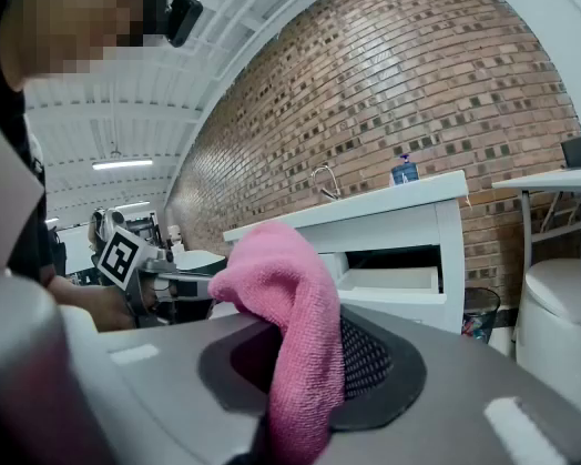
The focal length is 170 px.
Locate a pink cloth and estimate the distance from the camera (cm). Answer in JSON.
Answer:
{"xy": [293, 327], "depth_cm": 8.3}

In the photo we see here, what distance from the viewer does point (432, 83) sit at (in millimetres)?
421

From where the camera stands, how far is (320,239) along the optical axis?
515 millimetres

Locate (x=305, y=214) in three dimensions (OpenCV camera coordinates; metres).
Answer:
(0.044, -0.053, 0.489)

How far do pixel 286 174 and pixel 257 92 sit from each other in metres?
0.882

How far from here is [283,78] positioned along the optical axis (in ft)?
3.291

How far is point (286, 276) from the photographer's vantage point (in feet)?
0.298

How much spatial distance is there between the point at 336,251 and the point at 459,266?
0.326 meters

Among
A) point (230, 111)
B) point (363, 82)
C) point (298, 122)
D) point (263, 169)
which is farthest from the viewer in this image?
point (230, 111)

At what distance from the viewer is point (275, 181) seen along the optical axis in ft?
4.227

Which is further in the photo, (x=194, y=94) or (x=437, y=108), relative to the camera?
(x=194, y=94)

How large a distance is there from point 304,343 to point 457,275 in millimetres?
404

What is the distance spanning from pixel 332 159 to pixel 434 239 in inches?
30.46

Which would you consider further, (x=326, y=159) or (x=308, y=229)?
(x=326, y=159)

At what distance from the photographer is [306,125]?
974mm

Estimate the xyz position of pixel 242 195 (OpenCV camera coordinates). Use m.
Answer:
(-0.502, -0.371, 1.687)

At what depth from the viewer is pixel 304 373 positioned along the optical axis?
0.243 ft

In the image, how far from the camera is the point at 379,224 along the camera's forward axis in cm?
37.5
